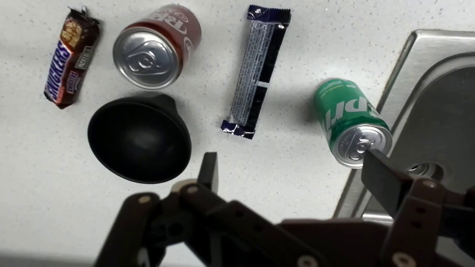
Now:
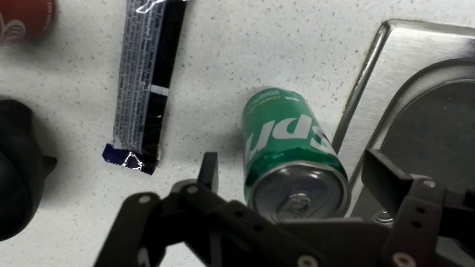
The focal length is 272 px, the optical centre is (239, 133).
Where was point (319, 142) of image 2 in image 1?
[373, 112]
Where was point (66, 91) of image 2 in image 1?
[198, 87]
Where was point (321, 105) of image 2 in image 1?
[367, 88]
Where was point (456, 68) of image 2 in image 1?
[464, 58]
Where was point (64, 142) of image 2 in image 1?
[191, 120]
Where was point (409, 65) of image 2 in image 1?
[430, 58]
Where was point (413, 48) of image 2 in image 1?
[433, 48]
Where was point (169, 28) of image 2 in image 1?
[273, 46]
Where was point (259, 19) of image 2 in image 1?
[327, 35]
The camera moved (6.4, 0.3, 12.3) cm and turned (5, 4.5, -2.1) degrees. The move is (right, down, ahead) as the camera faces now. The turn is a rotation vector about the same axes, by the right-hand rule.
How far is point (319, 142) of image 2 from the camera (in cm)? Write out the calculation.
Match in image 1: (373, 112)
Lens distortion: small
Corrected for the turn = (373, 112) rotated by (-5, -4.5, 2.1) degrees = (347, 140)
Disparity in x = 347 - 319 = 28 px
Pixels from centre = 347 - 239 = 108 px
Depth = (focal length * move right - pixels from centre * move ahead) / disparity = (272 * 6.4 - 108 * 12.3) / 28 = (1740.8 - 1328.4) / 28 = 412.4 / 28 = 14.7 cm
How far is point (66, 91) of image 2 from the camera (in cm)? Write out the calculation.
Match in image 1: (198, 87)
Lens distortion: small
Corrected for the turn = (198, 87) rotated by (-5, -4.5, 2.1) degrees = (178, 109)
Disparity in x = 178 - 66 = 112 px
Pixels from centre = 178 - 239 = -61 px
Depth = (focal length * move right - pixels from centre * move ahead) / disparity = (272 * 6.4 - (-61) * 12.3) / 112 = (1740.8 - (-750.3)) / 112 = 2491.1 / 112 = 22.2 cm
